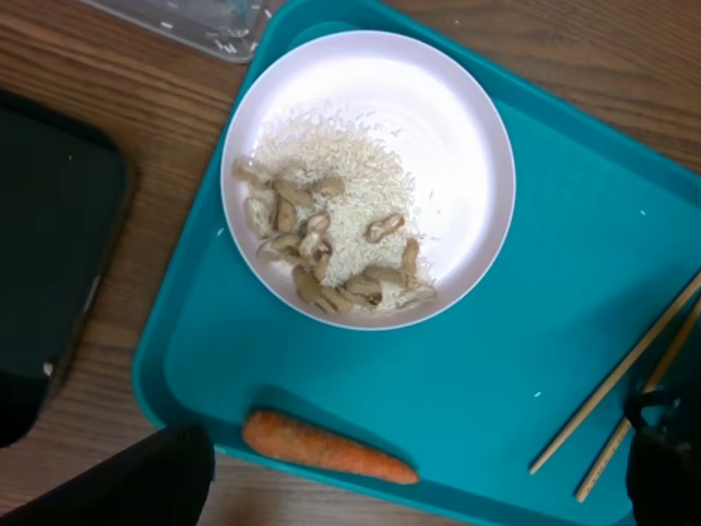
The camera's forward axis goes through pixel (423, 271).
State the position of the carrot relative to the fingertips of the gripper as x, y, z values in cm, with the camera axes being x right, y down, z forward. (-8.7, 6.9, 21.0)
